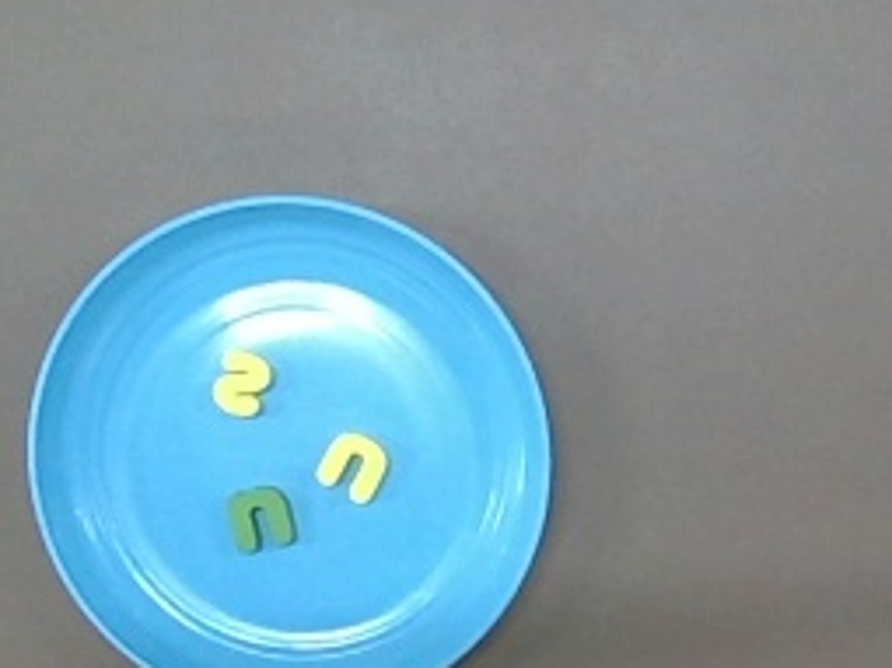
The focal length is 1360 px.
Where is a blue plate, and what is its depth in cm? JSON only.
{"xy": [292, 435], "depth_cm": 52.8}
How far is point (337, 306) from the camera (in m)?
0.521
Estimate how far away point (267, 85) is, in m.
0.514
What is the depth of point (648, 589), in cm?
54.2
